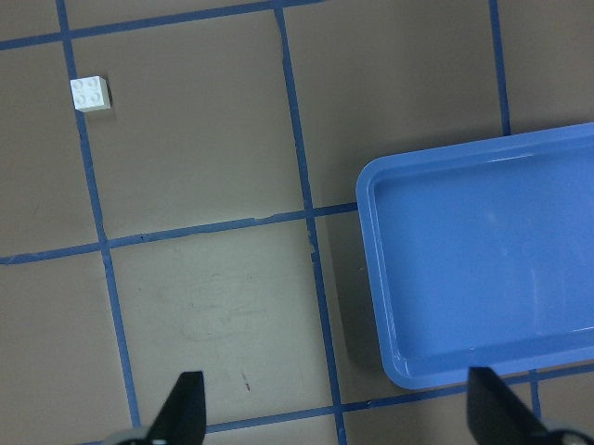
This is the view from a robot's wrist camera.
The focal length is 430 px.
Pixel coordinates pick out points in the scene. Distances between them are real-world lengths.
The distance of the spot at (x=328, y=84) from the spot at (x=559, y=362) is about 411 mm.
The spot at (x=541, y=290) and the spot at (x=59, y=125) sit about 591 mm from each other.
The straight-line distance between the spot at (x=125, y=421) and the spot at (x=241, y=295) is 207 mm.
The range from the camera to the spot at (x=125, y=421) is 514 mm.
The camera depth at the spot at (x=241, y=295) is 506 mm.
